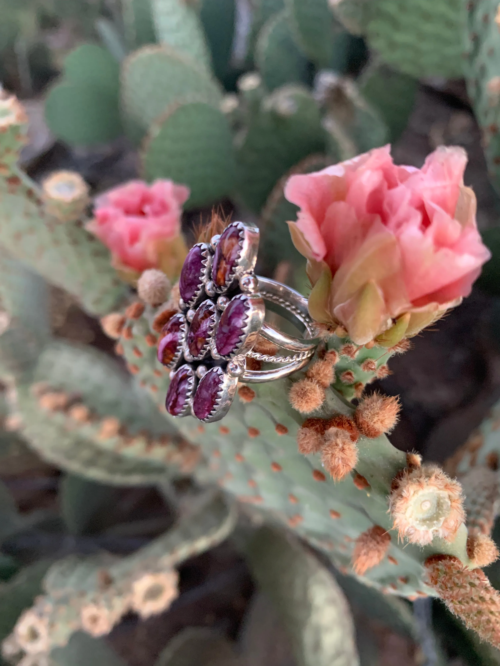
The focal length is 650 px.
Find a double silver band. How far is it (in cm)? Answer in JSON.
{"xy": [281, 340], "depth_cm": 11.4}
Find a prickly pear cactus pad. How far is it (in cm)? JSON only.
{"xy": [299, 475], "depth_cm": 13.1}
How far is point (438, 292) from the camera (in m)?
0.096
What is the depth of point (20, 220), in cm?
16.9
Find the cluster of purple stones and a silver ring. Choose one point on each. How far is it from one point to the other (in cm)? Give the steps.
Cluster of purple stones: pixel (203, 325), depth ≈ 11.2 cm
Silver ring: pixel (230, 325), depth ≈ 10.4 cm
Difference in the image plane ≈ 0.5 cm
Depth difference = 11.2 - 10.4 = 0.8 cm
Total distance = √(difference in the image plane² + depth difference²) = √(0.5² + 0.8²) = 0.9 cm
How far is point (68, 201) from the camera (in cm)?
16.1
